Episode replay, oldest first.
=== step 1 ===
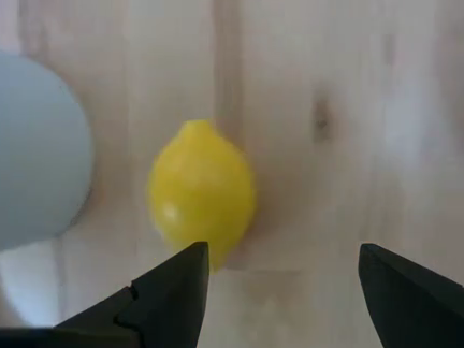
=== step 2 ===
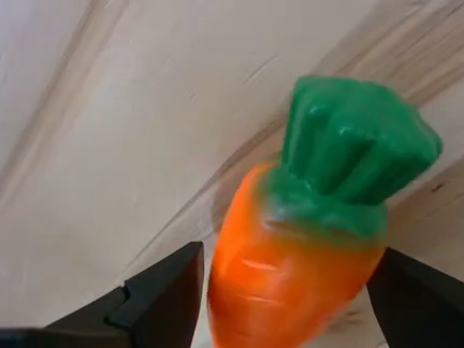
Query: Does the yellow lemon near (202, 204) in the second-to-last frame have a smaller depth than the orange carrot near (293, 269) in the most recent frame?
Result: nope
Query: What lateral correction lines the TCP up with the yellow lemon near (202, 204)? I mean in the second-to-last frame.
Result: 3.1 cm to the left
